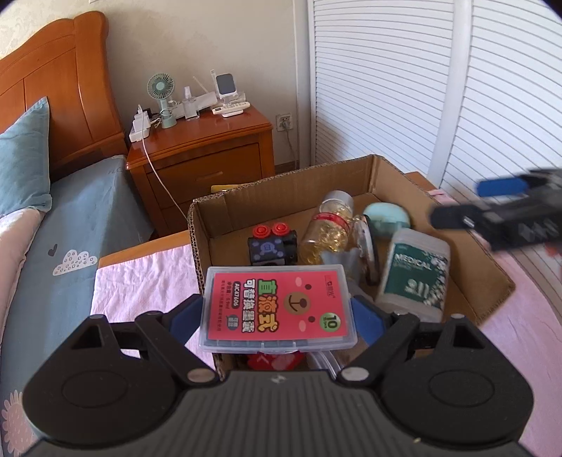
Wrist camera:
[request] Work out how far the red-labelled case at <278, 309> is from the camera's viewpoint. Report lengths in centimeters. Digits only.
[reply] 13.8
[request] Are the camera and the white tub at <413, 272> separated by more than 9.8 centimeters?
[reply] Yes
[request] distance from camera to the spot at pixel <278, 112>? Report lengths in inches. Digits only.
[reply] 45.6
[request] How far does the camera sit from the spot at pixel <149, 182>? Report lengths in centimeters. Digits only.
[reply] 73.6
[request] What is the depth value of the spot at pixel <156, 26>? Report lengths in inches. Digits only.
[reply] 27.0
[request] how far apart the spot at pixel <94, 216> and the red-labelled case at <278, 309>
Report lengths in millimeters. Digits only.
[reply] 613
